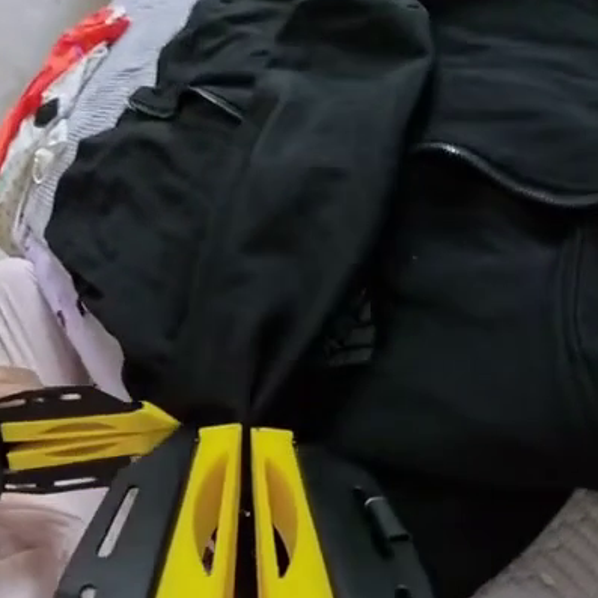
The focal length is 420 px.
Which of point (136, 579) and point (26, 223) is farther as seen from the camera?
point (26, 223)

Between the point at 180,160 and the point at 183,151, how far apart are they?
0.038 feet

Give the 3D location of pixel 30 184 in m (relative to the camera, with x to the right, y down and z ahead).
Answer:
(-0.506, -0.255, 0.727)

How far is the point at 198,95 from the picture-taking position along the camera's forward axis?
0.418m

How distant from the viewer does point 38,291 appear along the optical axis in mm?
570

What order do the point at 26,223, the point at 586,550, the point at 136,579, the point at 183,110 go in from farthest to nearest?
the point at 26,223
the point at 183,110
the point at 586,550
the point at 136,579

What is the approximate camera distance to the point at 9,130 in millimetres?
869

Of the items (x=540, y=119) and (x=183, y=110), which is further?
(x=183, y=110)

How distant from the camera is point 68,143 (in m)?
0.686

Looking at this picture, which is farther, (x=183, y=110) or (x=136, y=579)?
(x=183, y=110)

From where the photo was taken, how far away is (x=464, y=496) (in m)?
0.173

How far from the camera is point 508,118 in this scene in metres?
0.234

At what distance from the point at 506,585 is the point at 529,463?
0.207 feet

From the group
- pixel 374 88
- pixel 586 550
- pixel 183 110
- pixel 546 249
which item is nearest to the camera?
pixel 586 550

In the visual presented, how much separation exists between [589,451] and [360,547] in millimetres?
130

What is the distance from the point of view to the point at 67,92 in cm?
80.6

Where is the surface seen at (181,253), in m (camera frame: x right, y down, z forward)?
(-0.097, -0.041, 0.350)

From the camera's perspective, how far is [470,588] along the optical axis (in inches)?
6.24

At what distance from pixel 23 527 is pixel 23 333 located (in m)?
0.308

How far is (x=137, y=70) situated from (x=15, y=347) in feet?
1.680

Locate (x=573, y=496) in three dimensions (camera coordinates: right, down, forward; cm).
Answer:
(13.1, 8.0, 15.8)

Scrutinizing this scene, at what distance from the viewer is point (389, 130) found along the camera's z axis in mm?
256

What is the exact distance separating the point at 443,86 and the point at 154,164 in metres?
0.297
